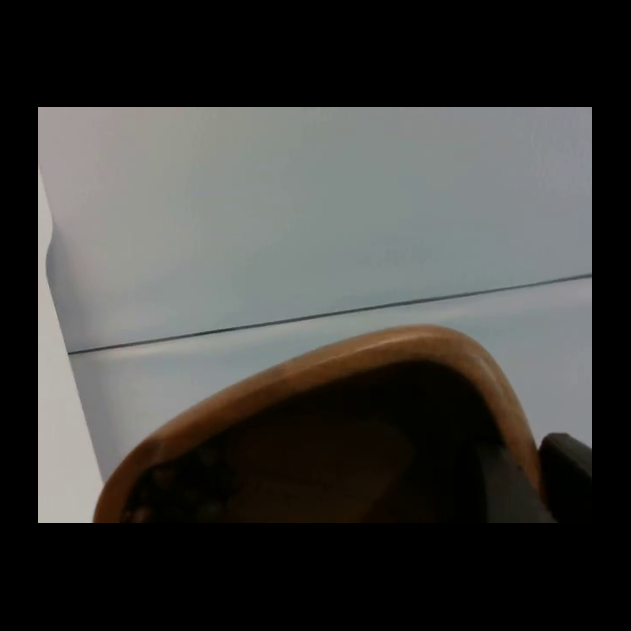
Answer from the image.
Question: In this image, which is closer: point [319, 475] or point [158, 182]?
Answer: Point [319, 475], by the look of it.

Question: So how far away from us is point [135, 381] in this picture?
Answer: Point [135, 381] sits about 22.4 inches away.

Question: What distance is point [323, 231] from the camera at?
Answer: About 21.1 inches from the camera.

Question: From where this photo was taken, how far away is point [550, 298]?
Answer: Its depth is about 22.1 inches.

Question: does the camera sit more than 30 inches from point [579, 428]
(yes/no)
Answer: no

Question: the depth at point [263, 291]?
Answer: I'd estimate 21.3 inches.

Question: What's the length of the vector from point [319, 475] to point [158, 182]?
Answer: Looks like 17.3 inches.

